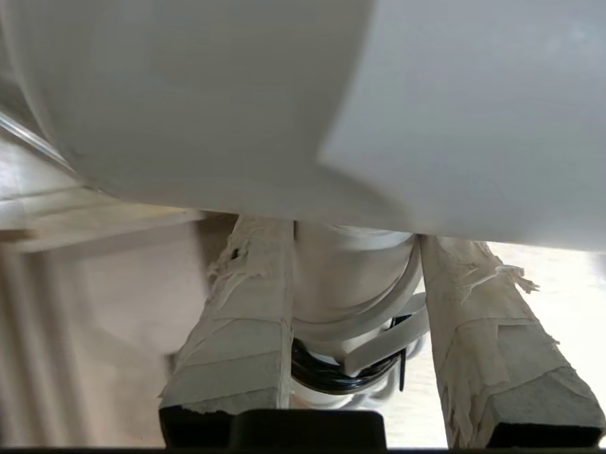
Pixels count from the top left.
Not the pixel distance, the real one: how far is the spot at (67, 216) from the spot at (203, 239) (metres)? Just about 0.392 metres.
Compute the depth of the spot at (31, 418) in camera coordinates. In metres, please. It's roughly 0.625 metres from the lens.
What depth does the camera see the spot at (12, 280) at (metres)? 0.656 metres, roughly.
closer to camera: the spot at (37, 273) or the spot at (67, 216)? Closer: the spot at (37, 273)
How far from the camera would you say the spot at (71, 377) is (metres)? Looks like 0.777 metres.
